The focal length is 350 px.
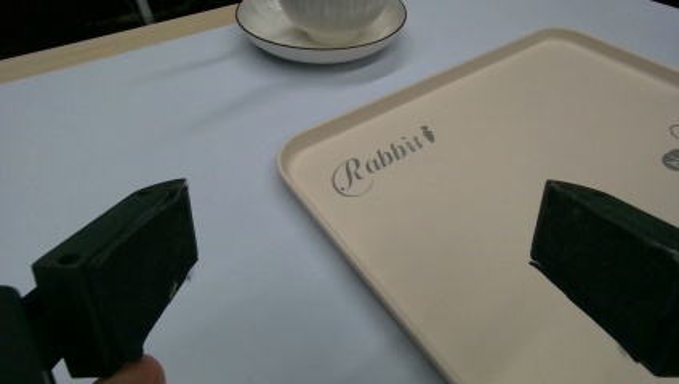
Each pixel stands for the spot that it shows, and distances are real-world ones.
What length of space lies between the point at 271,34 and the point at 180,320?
0.308 meters

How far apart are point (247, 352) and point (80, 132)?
0.227 metres

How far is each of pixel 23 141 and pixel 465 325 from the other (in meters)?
0.335

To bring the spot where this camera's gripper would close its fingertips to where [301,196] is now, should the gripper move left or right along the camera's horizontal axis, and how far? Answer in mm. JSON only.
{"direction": "left", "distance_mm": 34}

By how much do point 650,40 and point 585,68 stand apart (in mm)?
132

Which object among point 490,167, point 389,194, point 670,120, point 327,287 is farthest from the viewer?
point 670,120

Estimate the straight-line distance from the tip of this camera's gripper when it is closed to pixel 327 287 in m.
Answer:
0.100

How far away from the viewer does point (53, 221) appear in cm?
21.7

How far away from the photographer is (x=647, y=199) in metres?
0.243

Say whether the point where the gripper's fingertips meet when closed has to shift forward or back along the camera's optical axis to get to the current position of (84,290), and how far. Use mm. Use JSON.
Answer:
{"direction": "back", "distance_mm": 55}

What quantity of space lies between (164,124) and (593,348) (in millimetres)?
323

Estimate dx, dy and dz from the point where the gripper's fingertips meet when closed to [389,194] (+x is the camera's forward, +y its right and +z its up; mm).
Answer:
(127, 25, 0)

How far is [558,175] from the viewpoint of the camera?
0.839ft

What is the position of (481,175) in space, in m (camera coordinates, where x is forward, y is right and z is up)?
(0.252, 0.103, 0.012)

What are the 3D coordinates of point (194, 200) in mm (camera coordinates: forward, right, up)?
(232, -97, -6)

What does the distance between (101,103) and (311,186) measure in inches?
8.18

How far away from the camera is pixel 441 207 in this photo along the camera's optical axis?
232 millimetres

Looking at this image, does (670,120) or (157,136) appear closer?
(157,136)

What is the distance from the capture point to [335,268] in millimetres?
204

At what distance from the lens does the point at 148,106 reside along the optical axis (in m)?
0.296

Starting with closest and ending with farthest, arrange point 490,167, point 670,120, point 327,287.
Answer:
1. point 327,287
2. point 490,167
3. point 670,120

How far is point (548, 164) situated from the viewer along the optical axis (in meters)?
0.263

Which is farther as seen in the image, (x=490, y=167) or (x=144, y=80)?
(x=144, y=80)

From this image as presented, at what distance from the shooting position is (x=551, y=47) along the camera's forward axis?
38.4cm

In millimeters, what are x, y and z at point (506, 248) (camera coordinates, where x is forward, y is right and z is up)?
(213, 103, -35)

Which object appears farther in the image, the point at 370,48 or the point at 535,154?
the point at 370,48

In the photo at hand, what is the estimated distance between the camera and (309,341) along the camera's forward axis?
0.577ft
